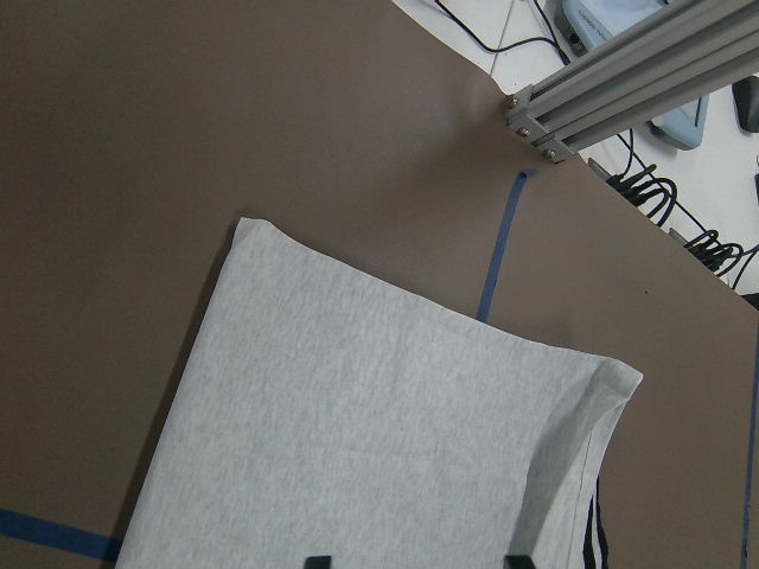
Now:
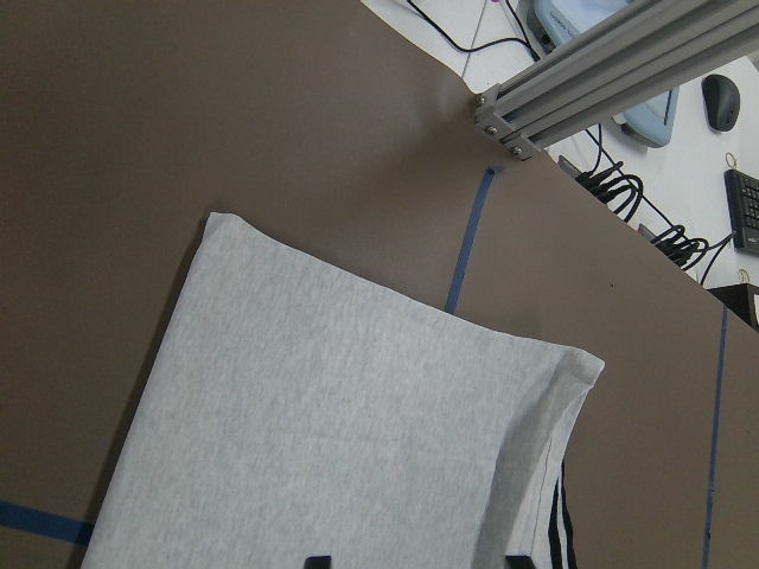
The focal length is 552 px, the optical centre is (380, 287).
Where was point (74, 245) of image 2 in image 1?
[102, 252]
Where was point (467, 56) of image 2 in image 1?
[495, 56]
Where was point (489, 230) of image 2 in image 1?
[521, 236]
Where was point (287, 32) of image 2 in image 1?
[317, 33]
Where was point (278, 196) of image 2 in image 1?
[308, 201]
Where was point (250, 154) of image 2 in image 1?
[280, 158]
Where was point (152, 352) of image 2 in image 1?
[181, 362]
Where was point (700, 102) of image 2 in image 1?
[730, 103]
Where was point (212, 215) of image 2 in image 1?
[242, 220]
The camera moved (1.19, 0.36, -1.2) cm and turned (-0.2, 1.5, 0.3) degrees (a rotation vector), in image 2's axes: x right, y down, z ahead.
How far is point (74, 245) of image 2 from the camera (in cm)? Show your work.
Match in image 1: (102, 252)
Lens distortion: small
Without the rotation = (102, 252) rotated by (0.2, -1.5, -0.3) degrees = (83, 251)
Shift in x = 83 - 74 = 9 px, too small to triangulate
Estimated depth ≈ 29.1 cm
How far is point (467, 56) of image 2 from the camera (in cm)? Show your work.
Match in image 1: (495, 56)
Lens distortion: small
Without the rotation = (495, 56) rotated by (0.2, -1.5, -0.3) degrees = (479, 54)
Shift in x = 479 - 467 = 12 px
Pixels from centre = 479 - 380 = 99 px
Depth = (focal length × move right - pixels from centre × move ahead) / shift = (552 × 1.19 - 99 × (-1.2)) / 12 = (656.88 - (-118.8)) / 12 = 775.68 / 12 = 64.6 cm
